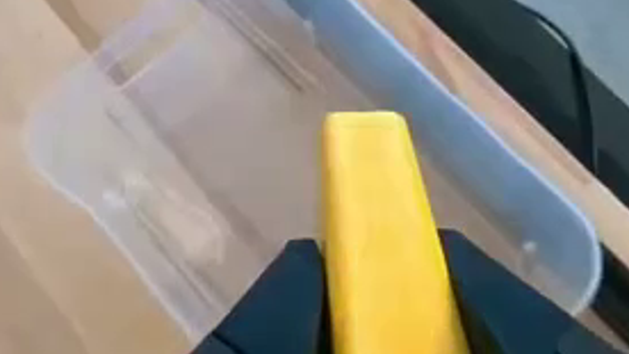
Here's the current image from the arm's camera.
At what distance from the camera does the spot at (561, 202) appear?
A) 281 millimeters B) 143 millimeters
A

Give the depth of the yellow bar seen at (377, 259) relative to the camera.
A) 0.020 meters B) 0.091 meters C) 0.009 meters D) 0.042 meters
B

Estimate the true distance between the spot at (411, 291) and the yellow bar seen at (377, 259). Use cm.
0.6 centimeters

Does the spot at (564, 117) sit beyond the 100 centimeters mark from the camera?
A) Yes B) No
B

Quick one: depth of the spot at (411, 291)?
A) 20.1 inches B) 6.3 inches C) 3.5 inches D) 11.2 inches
C

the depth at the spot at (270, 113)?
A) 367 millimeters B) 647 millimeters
A

